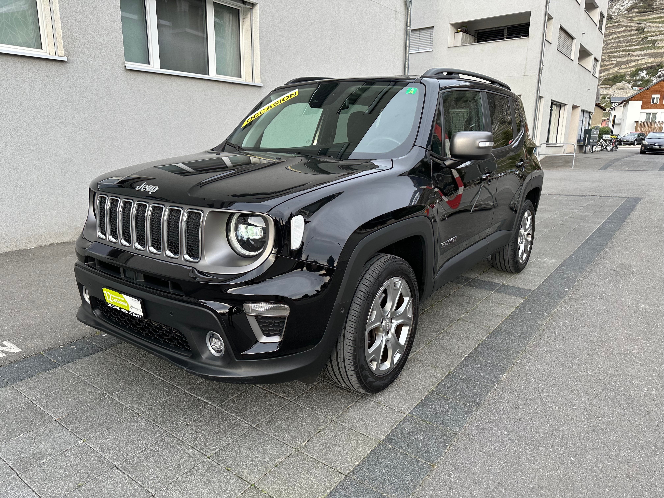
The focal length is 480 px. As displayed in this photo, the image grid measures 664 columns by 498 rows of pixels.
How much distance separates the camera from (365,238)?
2.36m

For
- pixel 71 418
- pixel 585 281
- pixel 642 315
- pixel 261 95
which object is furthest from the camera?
pixel 261 95

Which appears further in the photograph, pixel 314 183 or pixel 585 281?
pixel 585 281

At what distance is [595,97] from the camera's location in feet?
106

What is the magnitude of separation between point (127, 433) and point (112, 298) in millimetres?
671

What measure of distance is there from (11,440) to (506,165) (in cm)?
388

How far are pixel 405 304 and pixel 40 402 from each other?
2098mm

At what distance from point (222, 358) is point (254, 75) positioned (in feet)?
22.7

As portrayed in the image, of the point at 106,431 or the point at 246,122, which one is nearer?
the point at 106,431

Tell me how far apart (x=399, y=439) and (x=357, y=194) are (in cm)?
121

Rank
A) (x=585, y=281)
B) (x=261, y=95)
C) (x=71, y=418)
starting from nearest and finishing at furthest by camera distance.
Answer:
(x=71, y=418)
(x=585, y=281)
(x=261, y=95)

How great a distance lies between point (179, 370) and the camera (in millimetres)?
2936

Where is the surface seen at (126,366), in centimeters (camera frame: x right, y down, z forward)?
(-129, 74, 301)

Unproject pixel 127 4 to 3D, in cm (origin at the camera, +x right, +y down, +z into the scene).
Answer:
(-271, -324, 636)

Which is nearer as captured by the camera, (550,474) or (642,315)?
(550,474)

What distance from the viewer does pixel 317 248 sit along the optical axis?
2143mm

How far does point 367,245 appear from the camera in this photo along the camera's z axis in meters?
2.37

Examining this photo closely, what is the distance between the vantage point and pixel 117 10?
6059 mm

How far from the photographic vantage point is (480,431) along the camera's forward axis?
239 centimetres

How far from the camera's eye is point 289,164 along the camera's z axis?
274 centimetres

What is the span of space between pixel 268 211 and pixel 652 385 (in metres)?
2.52

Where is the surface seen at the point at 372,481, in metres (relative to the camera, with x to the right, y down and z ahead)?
(0.17, 1.00, 2.06)

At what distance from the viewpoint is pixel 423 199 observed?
2.83m
